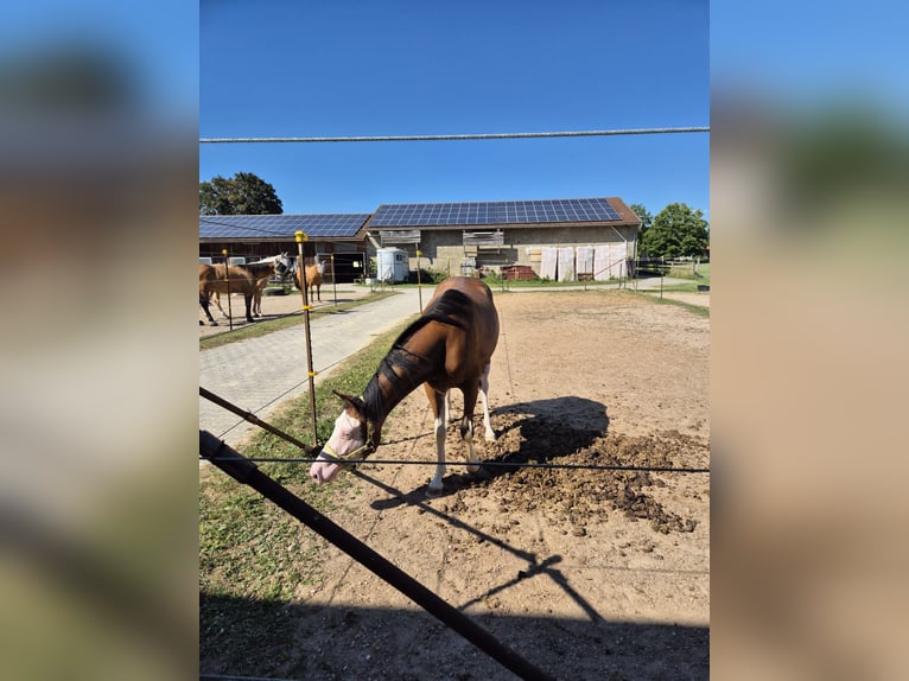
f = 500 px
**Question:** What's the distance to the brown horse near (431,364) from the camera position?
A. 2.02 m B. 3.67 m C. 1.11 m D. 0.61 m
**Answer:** B

